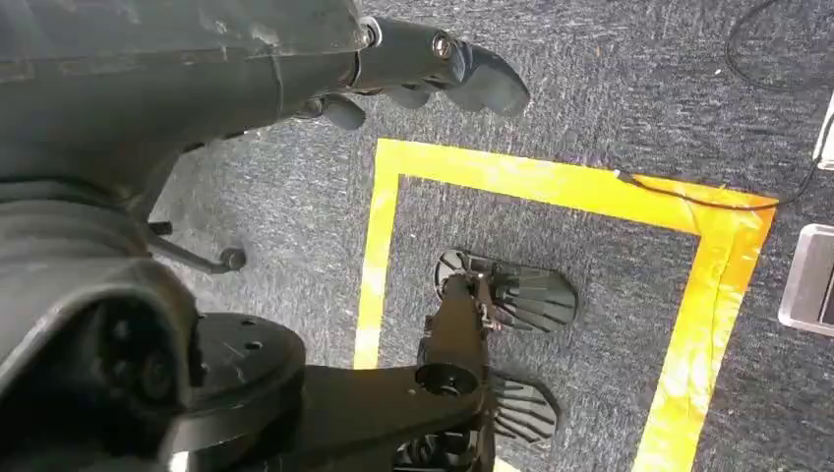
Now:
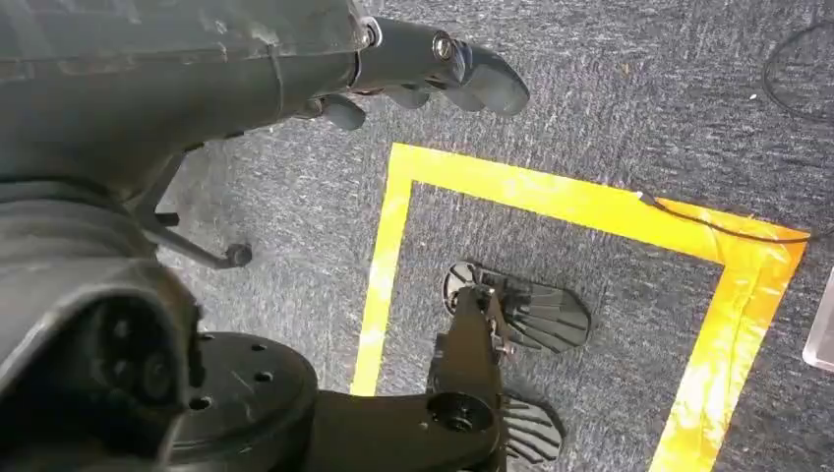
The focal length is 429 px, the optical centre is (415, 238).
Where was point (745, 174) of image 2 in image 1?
[715, 146]
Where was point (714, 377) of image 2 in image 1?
[698, 344]
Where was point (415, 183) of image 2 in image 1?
[402, 176]
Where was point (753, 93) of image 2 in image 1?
[718, 68]
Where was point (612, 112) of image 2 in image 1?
[586, 95]
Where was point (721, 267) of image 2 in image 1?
[697, 238]
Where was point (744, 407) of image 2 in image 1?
[727, 371]
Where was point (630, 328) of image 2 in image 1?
[616, 304]
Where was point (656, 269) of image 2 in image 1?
[637, 244]
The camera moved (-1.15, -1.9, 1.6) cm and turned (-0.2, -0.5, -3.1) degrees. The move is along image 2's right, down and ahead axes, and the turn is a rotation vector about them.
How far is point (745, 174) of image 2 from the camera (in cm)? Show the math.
In image 1: (715, 146)
Lens distortion: small
With the camera's turn undone = (715, 146) rotated by (0.2, 0.5, 3.1) degrees = (725, 160)
Parallax in x = 725 - 745 = -20 px
Pixels from centre = 725 - 415 = 310 px
Depth = (focal length * move right - pixels from centre * move ahead) / parallax = (429 * (-1.15) - 310 * 1.6) / (-20) = (-493.35 - 496) / (-20) = -989.35 / (-20) = 49.5 cm
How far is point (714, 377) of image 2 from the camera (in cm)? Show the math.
In image 1: (698, 344)
Lens distortion: small
With the camera's turn undone = (698, 344) rotated by (0.2, 0.5, 3.1) degrees = (697, 358)
Parallax in y = 358 - 377 = -19 px
Pixels from centre = 358 - 238 = 120 px
Depth = (focal length * move down - pixels from centre * move ahead) / parallax = (429 * (-1.9) - 120 * 1.6) / (-19) = (-815.1 - 192) / (-19) = -1007.1 / (-19) = 53.0 cm
